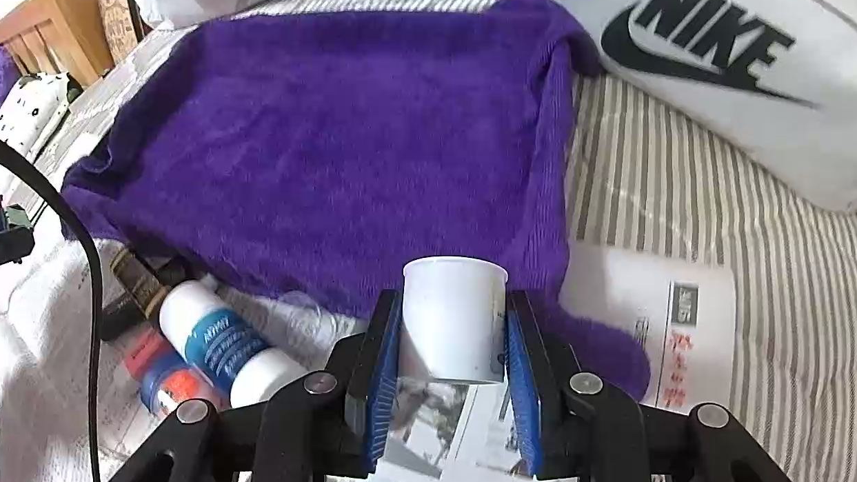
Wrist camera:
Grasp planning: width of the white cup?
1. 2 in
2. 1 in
2
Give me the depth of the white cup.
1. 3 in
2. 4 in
2
